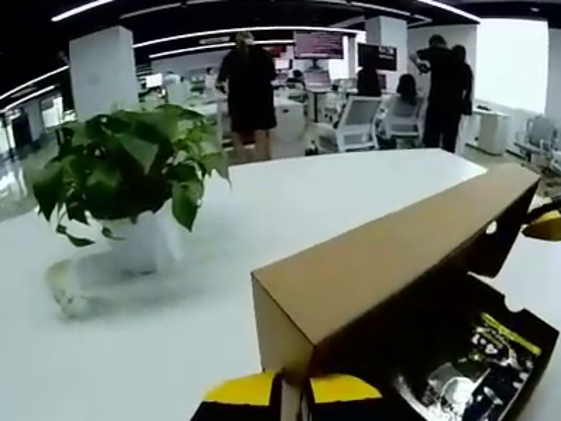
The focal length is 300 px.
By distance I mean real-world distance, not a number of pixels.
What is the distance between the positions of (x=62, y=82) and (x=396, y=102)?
5428 mm

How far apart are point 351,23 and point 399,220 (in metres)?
7.420

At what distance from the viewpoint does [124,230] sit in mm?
446

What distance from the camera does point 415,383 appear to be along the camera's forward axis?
221 millimetres

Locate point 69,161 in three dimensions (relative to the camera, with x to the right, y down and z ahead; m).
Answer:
(-0.305, -0.079, 0.350)

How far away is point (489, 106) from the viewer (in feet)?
14.030

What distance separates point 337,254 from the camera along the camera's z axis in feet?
0.377

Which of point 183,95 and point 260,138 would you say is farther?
point 183,95

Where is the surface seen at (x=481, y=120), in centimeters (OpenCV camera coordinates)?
(323.5, -157.0, 391.5)

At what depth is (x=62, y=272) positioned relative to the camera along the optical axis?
0.399 meters

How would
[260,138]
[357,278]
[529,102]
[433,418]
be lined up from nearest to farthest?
[357,278], [433,418], [260,138], [529,102]

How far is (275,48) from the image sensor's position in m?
5.802

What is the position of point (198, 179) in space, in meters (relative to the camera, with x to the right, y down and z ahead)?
(-0.140, -0.054, 0.495)

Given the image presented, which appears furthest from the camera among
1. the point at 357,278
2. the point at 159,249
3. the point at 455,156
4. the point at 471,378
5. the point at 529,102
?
the point at 529,102

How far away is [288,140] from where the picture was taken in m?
3.258

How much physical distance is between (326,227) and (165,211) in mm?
330

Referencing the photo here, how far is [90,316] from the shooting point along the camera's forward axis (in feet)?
1.351

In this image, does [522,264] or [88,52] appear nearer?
[522,264]

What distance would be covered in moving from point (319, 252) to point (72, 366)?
0.430 meters

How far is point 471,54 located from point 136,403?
21.745ft

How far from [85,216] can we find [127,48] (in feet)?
17.687

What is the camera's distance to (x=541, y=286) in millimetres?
385
